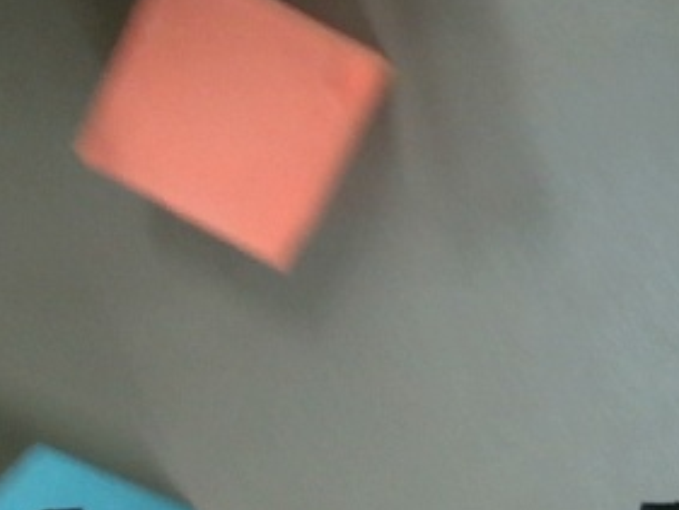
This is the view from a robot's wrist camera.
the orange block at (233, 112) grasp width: 6.7 centimeters
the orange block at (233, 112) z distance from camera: 24.7 centimeters
